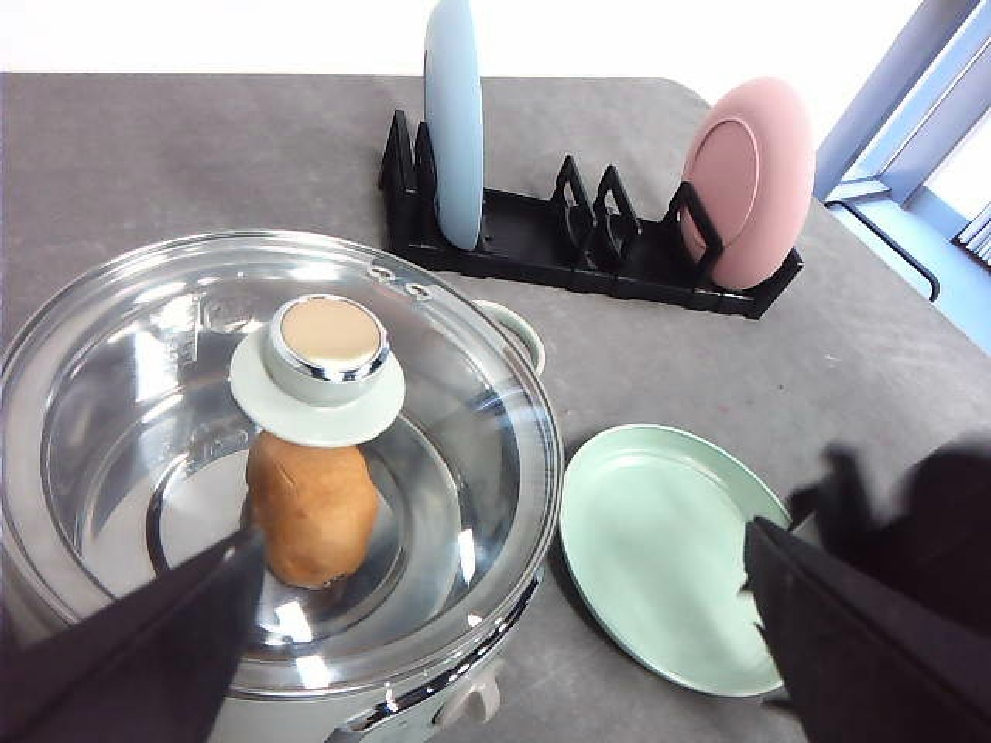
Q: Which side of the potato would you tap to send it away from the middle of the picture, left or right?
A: right
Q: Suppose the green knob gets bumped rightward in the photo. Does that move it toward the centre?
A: yes
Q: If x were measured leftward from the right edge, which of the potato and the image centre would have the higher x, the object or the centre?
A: the object
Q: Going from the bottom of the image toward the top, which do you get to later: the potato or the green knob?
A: the green knob
